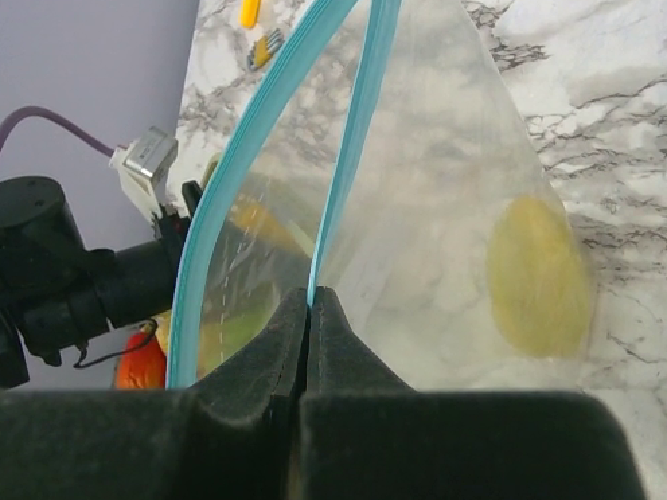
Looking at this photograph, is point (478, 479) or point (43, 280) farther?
point (43, 280)

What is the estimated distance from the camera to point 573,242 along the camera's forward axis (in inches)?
13.08

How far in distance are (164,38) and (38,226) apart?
547mm

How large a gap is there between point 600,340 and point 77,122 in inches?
27.29

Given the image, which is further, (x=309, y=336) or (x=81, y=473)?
(x=309, y=336)

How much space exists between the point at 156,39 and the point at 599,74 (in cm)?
65.0

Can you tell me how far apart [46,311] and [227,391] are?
339mm

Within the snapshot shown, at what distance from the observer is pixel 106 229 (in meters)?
0.770

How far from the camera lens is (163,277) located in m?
0.394

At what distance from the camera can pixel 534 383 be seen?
34.3 cm

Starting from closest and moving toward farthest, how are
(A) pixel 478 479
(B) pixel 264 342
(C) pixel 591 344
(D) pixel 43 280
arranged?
(A) pixel 478 479
(B) pixel 264 342
(C) pixel 591 344
(D) pixel 43 280

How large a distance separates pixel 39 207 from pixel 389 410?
0.355m

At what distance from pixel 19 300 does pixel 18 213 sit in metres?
0.064

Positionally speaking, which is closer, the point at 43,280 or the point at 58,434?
the point at 58,434

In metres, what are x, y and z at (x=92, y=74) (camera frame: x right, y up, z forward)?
(-0.336, 0.244, 0.722)

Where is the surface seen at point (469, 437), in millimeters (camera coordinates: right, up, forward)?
(9, -12, 34)

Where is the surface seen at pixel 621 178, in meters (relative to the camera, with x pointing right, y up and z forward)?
(0.178, 0.044, 0.321)

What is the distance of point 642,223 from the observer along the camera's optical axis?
31.0cm

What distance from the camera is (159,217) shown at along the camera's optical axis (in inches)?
15.83

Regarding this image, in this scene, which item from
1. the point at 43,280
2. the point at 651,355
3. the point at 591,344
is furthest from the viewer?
the point at 43,280

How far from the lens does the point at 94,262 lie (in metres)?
0.376

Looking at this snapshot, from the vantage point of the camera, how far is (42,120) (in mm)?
691

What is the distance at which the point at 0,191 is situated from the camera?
33.7 cm
